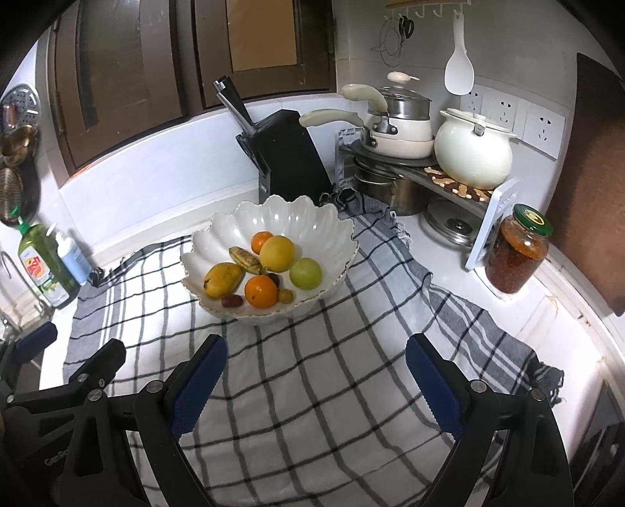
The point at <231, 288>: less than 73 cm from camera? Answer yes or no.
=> yes
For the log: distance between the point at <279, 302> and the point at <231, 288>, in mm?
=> 78 mm
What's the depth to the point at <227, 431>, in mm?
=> It's about 223 mm away.
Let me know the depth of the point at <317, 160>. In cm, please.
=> I'd say 47.8 cm.
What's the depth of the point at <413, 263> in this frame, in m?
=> It's roughly 0.399 m from the lens.
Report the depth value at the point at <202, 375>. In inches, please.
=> It's about 3.3 in away.
